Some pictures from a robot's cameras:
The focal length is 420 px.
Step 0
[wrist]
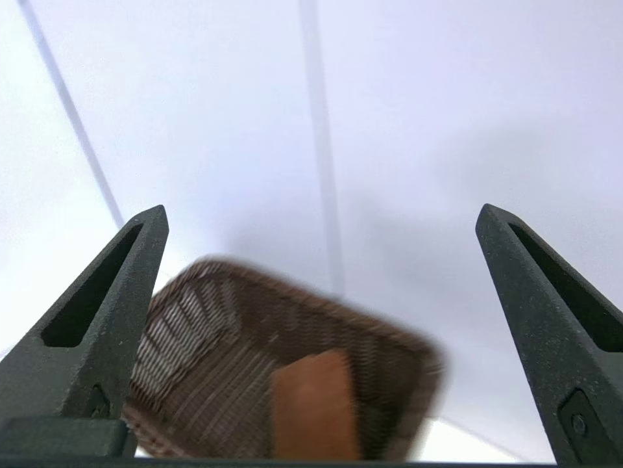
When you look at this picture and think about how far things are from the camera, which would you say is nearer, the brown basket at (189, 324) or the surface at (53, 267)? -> the brown basket at (189, 324)
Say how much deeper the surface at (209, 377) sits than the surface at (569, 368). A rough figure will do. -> roughly 40 centimeters
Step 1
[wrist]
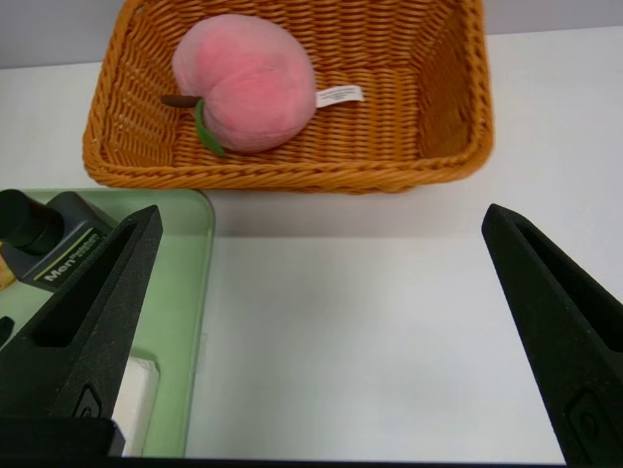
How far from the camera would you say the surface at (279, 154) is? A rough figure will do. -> roughly 38 centimeters
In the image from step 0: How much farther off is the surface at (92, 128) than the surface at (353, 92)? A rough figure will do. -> roughly 26 centimeters
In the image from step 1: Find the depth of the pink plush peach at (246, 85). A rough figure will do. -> roughly 31 centimeters
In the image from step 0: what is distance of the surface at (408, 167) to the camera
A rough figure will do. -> roughly 30 centimeters
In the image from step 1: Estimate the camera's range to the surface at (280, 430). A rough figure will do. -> roughly 31 centimeters
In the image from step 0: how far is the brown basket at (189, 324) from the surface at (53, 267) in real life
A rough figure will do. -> roughly 24 centimeters
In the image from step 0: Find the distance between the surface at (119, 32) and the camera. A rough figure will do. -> roughly 41 centimeters
